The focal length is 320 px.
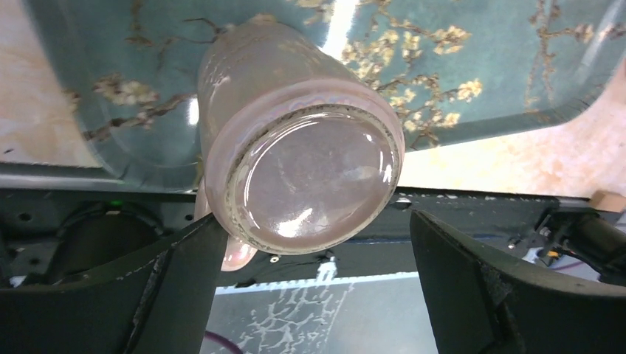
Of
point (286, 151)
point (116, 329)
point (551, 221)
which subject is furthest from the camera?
point (551, 221)

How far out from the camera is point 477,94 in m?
0.281

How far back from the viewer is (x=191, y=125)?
0.214m

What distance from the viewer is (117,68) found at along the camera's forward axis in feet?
0.595

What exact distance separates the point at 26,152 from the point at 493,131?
361 mm

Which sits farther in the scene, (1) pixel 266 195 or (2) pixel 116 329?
(1) pixel 266 195

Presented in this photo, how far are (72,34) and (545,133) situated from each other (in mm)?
426

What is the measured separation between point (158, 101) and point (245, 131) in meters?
0.130

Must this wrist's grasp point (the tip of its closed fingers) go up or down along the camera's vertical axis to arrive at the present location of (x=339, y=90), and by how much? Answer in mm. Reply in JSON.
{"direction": "up", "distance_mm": 47}

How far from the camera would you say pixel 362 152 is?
11.4 centimetres

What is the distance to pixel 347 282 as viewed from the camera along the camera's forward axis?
371 mm

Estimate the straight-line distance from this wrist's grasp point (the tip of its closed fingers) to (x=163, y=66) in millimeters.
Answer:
132

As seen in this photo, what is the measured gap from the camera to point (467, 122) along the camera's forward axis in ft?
0.972

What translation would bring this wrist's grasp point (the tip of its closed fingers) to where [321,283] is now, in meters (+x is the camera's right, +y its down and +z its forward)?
(0.004, 0.100, 0.206)

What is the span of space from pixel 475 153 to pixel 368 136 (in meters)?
0.265

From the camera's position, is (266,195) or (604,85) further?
(604,85)

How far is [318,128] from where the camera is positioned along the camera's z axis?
0.104 metres

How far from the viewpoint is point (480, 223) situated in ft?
1.324

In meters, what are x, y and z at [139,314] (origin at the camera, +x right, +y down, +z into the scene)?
(-0.043, 0.033, 0.076)

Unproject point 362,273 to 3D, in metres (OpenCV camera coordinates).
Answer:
(0.052, 0.113, 0.372)

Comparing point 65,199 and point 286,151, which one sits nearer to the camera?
point 286,151

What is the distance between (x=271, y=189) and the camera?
0.111 meters

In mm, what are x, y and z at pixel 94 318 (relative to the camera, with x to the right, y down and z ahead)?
(-43, 27, 60)

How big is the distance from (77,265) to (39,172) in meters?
0.072

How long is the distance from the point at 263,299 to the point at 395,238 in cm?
15.9

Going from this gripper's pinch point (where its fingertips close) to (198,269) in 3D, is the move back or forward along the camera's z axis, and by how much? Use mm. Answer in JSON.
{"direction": "back", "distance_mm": 37}

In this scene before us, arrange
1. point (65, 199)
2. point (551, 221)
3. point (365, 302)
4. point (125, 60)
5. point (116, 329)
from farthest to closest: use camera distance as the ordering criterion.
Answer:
point (551, 221)
point (365, 302)
point (65, 199)
point (125, 60)
point (116, 329)
